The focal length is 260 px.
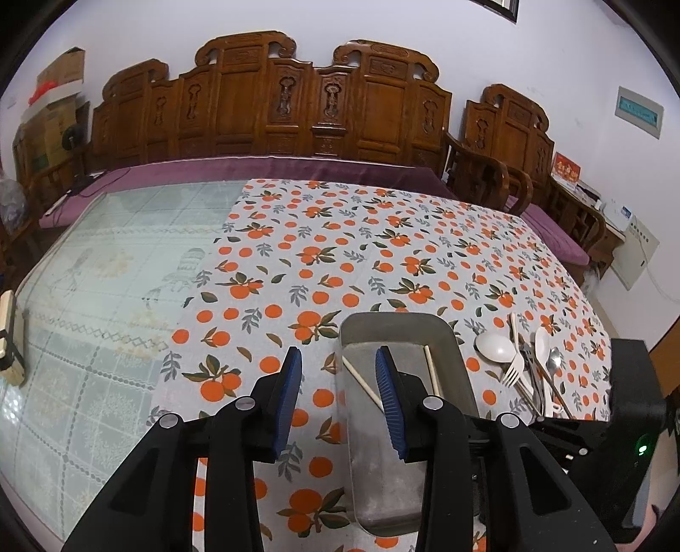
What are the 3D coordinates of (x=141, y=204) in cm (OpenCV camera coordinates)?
(-49.2, -21.1, 48.6)

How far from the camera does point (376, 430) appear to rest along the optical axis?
0.222 meters

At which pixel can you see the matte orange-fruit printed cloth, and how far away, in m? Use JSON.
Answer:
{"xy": [340, 238], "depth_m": 0.444}

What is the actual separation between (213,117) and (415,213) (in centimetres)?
111.1

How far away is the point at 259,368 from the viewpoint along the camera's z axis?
0.258m

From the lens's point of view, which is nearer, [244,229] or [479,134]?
[244,229]

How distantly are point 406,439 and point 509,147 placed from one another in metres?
1.641

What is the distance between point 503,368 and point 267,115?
1.293 meters

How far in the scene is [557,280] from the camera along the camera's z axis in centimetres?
46.8

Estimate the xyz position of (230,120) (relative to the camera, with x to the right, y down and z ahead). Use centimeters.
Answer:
(-52.6, -81.2, 99.0)

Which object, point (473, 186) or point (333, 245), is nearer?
point (333, 245)

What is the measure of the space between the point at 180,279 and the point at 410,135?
1200 mm

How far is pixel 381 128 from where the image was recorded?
3.505 ft

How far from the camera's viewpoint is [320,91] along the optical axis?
96.3cm

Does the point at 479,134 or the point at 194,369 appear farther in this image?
the point at 479,134

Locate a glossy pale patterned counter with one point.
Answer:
[106, 263]

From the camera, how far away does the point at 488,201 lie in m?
0.772

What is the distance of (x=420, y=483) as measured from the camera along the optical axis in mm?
186

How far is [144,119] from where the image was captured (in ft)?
2.915
